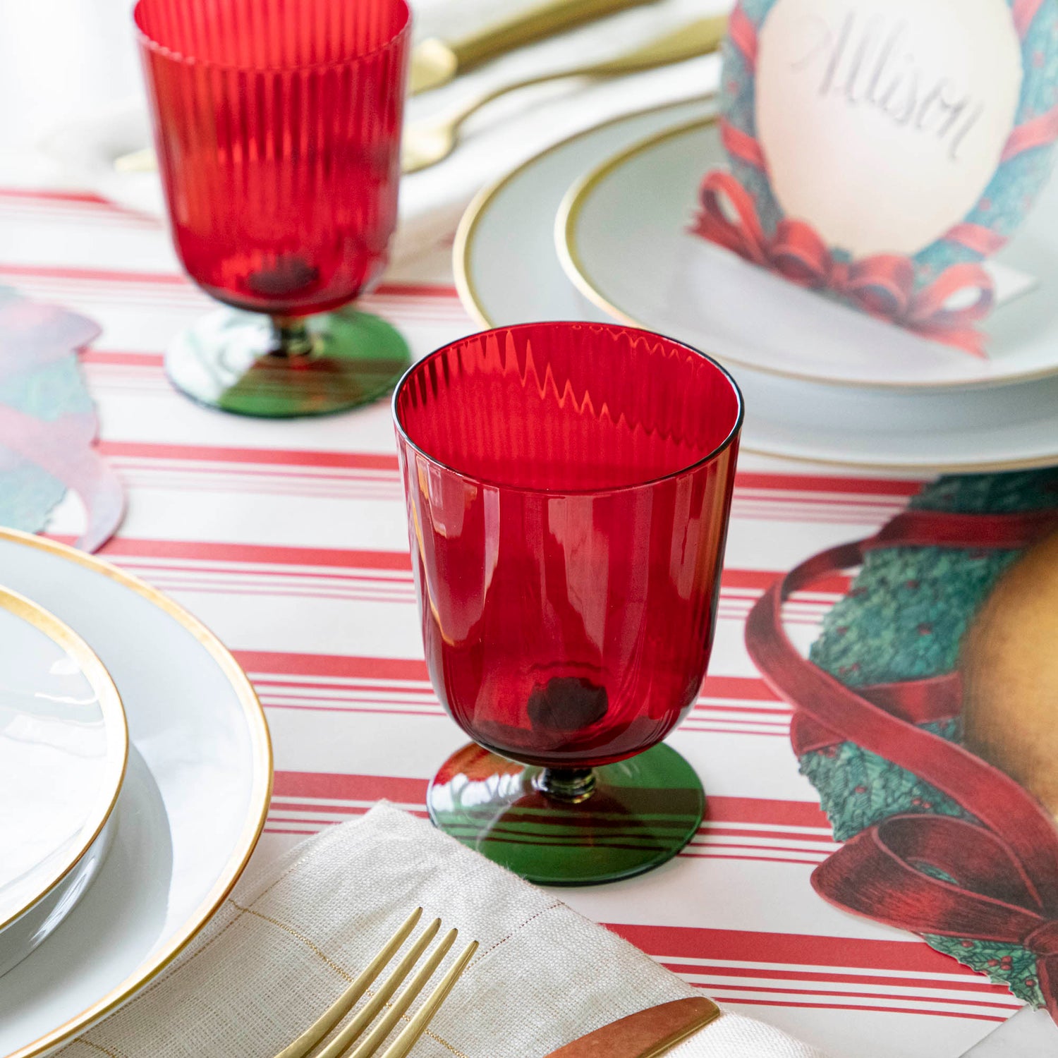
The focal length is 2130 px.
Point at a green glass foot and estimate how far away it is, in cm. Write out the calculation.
Location: (573, 818)
Edge pixels: (429, 807), (700, 818)
Span in the image = √((700 - 429)² + (818 - 807)²) = 271 px
Actual span ≈ 7.0 cm
Depth = focal length × actual span / span in the image = 2130 × 7.0 / 271 = 55.0 cm
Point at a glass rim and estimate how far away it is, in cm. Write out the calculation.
Location: (573, 491)
Edge pixels: (389, 405), (745, 415)
Span in the image = √((745 - 389)² + (415 - 405)²) = 356 px
Actual span ≈ 8.2 cm
Depth = focal length × actual span / span in the image = 2130 × 8.2 / 356 = 49.1 cm
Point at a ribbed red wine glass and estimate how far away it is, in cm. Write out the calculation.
Location: (567, 585)
Edge pixels: (567, 323), (571, 882)
Span in the image = √((571 - 567)² + (882 - 323)²) = 559 px
Actual span ≈ 13.6 cm
Depth = focal length × actual span / span in the image = 2130 × 13.6 / 559 = 51.8 cm
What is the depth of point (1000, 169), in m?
0.652
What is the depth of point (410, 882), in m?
0.509
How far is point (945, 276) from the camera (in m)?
0.673
